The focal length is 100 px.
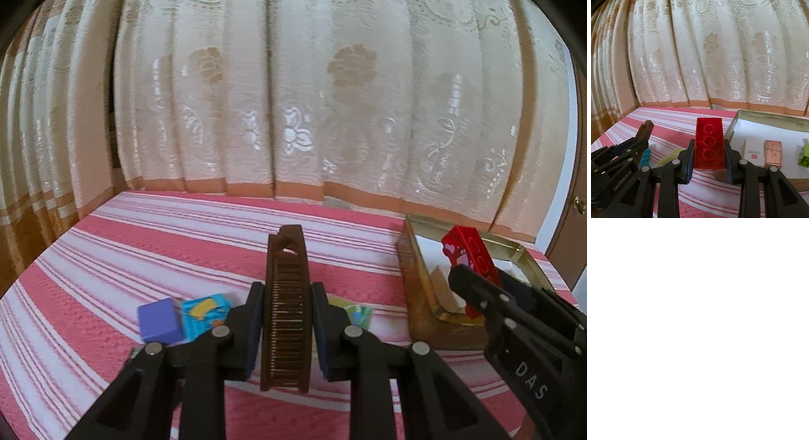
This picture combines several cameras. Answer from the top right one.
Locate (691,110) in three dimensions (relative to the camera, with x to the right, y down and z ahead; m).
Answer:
(-0.037, 0.005, 0.441)

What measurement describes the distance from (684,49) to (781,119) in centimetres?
39.4

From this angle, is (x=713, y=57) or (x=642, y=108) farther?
(x=642, y=108)

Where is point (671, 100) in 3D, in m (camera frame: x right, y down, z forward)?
(-0.143, -0.041, 0.493)

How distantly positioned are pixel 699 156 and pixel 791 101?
402 mm

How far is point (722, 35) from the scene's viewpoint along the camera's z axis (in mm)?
269

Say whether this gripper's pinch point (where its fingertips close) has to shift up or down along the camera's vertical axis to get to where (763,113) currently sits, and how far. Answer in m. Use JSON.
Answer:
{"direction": "up", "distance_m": 0.034}

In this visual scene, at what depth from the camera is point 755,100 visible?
0.344 m

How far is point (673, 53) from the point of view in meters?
0.355

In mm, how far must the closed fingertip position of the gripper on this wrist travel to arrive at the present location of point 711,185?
94

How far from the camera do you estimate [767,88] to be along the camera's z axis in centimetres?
30.0

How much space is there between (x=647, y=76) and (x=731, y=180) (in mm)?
554

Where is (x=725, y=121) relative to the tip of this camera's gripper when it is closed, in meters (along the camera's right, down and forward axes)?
(0.073, -0.002, 0.204)

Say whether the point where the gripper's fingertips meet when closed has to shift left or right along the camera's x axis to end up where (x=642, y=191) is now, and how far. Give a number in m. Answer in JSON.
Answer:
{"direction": "left", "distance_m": 0.050}

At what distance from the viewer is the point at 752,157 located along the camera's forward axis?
153 millimetres

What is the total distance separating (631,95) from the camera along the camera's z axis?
0.552 meters

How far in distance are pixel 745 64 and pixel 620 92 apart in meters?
0.639

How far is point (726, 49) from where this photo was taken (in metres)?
0.286

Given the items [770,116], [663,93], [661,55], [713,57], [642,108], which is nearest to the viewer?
[770,116]

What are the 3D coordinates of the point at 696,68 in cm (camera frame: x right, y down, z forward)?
(-1.6, -14.8, 35.7)

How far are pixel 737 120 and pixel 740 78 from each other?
145 millimetres

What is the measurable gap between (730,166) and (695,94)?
1.178ft

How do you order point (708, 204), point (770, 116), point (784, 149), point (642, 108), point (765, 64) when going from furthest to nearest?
point (642, 108) → point (765, 64) → point (770, 116) → point (784, 149) → point (708, 204)

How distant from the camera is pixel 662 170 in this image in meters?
0.065

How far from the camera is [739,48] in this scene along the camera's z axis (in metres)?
0.275

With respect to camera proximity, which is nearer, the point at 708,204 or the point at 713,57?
the point at 708,204

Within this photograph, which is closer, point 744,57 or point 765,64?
point 765,64
